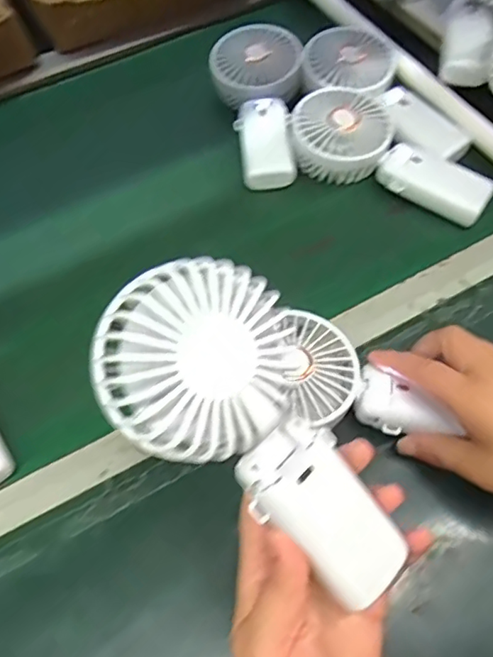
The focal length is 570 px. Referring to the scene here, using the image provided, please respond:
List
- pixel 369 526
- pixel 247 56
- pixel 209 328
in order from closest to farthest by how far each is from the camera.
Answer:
pixel 209 328
pixel 369 526
pixel 247 56

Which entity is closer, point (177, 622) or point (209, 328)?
point (209, 328)

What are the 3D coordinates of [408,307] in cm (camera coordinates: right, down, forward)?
(12.6, -1.6, 44.3)

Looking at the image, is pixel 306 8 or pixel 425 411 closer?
pixel 425 411

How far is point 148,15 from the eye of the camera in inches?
23.38

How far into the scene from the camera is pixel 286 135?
51.5 cm

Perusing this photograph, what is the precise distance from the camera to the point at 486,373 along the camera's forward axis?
0.339 m

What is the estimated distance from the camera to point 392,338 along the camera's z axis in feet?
1.408

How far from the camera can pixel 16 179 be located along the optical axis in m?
0.555

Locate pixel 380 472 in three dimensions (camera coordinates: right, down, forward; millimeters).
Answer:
(94, 101, 395)

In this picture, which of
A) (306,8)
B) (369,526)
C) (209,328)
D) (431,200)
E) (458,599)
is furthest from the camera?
(306,8)

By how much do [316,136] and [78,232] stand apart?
24.7 cm

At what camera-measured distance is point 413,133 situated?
1.690ft

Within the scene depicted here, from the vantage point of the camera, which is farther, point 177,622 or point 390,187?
point 390,187

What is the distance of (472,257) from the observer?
1.532ft

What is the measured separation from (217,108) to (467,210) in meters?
0.251

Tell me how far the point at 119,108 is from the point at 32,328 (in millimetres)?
227

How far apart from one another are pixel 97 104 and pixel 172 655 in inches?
18.40

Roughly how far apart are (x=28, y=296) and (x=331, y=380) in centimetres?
33.6

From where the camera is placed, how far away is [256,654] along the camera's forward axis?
0.248m

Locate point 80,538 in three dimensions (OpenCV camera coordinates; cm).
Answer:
(-10.6, 13.4, 35.8)

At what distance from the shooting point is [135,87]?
528 millimetres

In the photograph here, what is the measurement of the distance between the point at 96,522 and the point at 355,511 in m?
0.179
